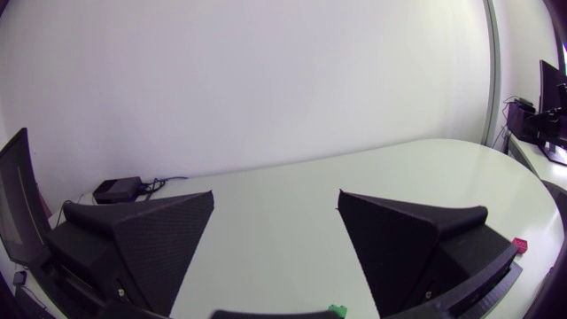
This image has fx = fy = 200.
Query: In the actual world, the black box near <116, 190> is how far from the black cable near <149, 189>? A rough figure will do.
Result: 15 cm or so.
